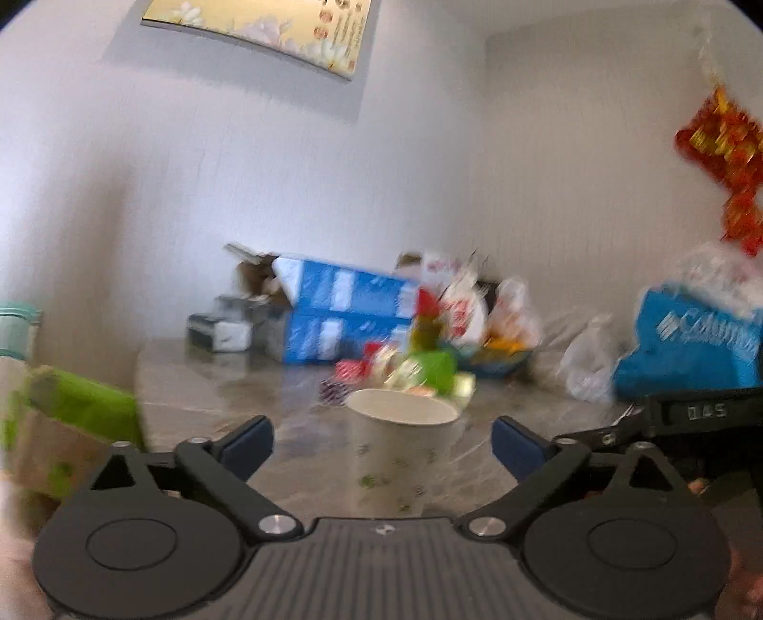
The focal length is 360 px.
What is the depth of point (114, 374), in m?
0.65
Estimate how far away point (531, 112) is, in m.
1.14
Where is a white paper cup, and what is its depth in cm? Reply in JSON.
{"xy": [404, 438], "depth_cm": 18.8}
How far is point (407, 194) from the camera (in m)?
1.12
